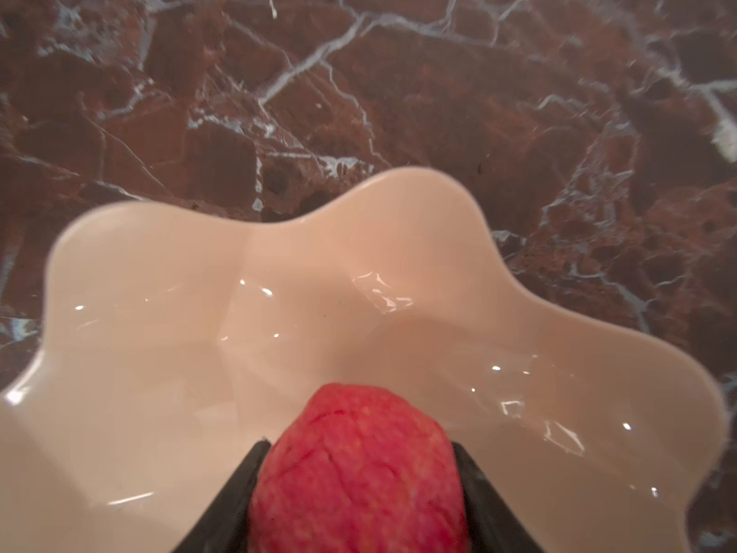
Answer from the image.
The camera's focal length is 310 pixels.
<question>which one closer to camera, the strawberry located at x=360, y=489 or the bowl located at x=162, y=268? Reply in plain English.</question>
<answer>In this photo, of the strawberry located at x=360, y=489 and the bowl located at x=162, y=268, the one closer to the camera is the strawberry.</answer>
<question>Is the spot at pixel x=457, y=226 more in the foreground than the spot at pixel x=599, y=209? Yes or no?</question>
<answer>yes</answer>
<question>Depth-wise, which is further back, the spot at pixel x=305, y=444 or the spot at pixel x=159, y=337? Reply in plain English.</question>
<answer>From the camera's viewpoint, the farther of the spot at pixel x=305, y=444 and the spot at pixel x=159, y=337 is the spot at pixel x=159, y=337.</answer>
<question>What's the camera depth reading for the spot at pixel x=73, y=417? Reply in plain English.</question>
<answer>From the viewpoint of this photo, the spot at pixel x=73, y=417 is 97 millimeters away.</answer>
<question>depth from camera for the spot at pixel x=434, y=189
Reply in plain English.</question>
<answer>From the lens, the spot at pixel x=434, y=189 is about 95 millimeters away.</answer>
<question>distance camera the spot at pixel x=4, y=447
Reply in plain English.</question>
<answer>The range from the camera to the spot at pixel x=4, y=447 is 87 millimeters.</answer>
